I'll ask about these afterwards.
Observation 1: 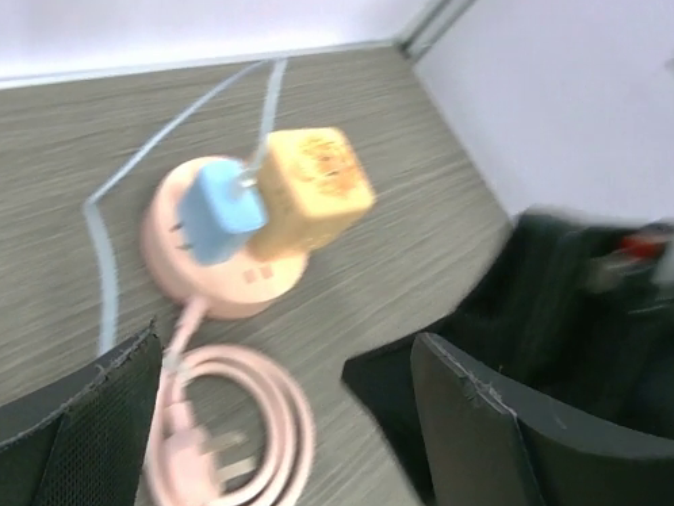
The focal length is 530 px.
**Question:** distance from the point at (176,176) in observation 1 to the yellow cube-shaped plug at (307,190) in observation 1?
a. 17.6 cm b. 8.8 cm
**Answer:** b

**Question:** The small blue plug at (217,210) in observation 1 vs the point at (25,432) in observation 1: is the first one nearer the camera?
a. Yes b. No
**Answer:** b

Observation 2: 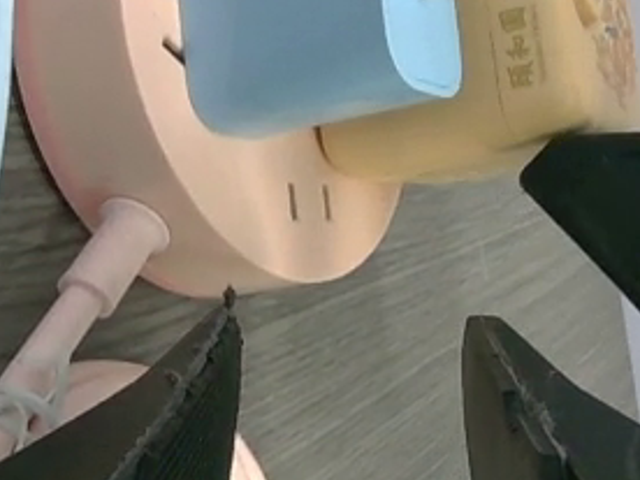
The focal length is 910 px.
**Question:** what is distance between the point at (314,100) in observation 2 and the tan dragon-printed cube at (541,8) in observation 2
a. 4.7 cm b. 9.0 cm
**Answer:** a

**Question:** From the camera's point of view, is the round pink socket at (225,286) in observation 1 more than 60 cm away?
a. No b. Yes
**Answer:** a

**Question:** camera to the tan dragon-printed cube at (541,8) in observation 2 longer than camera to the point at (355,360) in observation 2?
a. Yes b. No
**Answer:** b

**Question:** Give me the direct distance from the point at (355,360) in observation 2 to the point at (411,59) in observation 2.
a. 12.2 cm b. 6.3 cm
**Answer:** a

